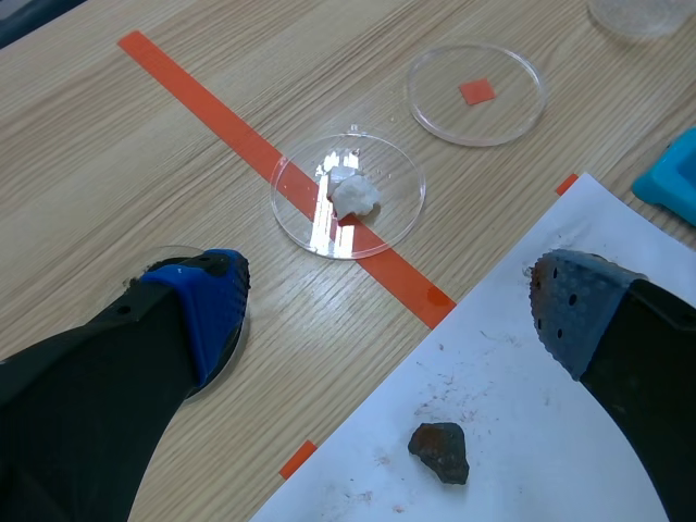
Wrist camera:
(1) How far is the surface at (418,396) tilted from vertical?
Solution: 89 deg
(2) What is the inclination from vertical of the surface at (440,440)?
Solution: 65 deg
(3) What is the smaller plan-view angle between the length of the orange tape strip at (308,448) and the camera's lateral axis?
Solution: 43 deg
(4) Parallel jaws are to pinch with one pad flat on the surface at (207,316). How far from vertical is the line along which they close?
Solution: 82 deg
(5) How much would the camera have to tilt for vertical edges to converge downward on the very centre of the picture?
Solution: 25 deg
